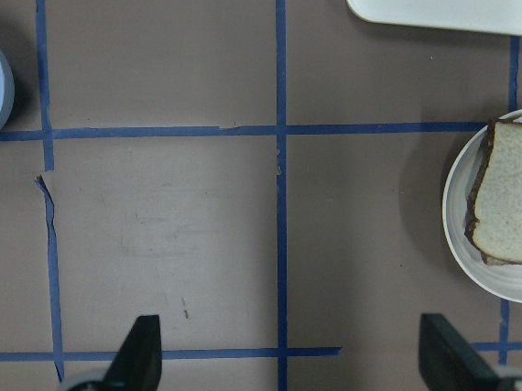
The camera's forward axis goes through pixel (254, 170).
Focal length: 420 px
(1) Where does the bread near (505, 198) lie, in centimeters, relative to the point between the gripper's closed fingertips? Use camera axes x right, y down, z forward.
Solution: 23.6, -3.1, 25.7
